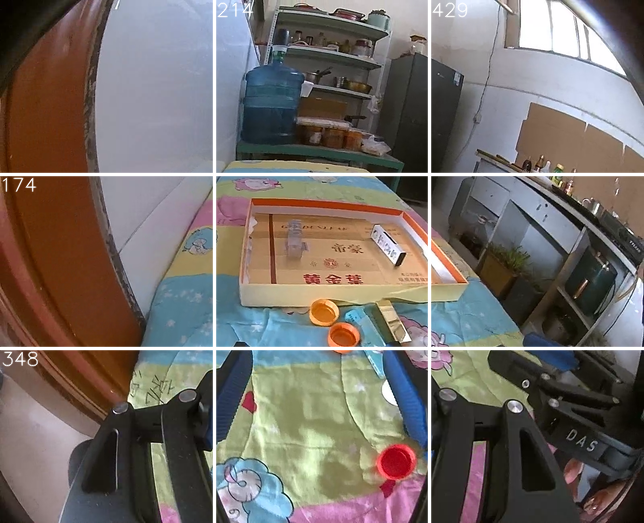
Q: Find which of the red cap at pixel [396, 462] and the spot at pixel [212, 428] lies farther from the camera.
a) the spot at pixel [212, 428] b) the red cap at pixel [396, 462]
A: b
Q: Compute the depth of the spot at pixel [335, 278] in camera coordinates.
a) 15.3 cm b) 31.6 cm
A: b
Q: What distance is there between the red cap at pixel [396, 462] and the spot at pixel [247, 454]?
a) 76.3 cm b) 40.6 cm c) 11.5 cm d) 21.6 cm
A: c
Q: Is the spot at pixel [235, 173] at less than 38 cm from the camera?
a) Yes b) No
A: b
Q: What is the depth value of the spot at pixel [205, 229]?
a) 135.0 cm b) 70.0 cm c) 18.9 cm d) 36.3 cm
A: d
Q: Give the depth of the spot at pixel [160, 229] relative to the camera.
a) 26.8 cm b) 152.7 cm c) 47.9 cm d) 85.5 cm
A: a
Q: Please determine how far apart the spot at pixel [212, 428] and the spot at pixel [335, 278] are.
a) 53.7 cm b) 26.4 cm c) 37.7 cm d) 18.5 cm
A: b
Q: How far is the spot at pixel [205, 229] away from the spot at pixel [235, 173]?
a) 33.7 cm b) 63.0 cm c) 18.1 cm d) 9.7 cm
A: a
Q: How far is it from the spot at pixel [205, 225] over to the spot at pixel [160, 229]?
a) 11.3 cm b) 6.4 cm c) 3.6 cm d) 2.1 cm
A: a
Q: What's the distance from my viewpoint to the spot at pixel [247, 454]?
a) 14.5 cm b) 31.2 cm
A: a
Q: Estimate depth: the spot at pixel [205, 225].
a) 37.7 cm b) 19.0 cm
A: a
